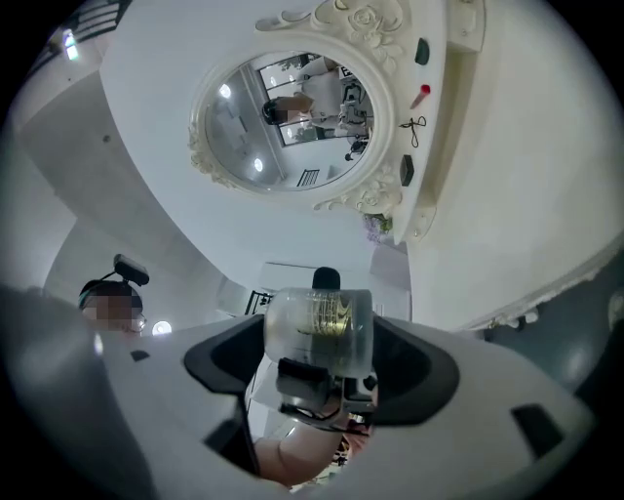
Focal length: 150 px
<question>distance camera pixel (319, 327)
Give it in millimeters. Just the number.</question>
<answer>94</answer>
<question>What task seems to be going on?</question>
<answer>Gripping a clear or frosted container</answer>
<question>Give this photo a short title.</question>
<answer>Gripper at a white vanity</answer>
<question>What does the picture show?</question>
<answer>A fisheye view shows a gripper holding a frosted container with gold markings near a white dressing table with a carved mirror, with a person wearing a head-mounted device at the left.</answer>
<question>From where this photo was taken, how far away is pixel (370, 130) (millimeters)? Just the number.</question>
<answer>323</answer>
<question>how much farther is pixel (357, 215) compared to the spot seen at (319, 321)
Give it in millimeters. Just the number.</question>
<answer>544</answer>
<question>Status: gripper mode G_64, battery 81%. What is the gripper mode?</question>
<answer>The gripper mode is G_64.</answer>
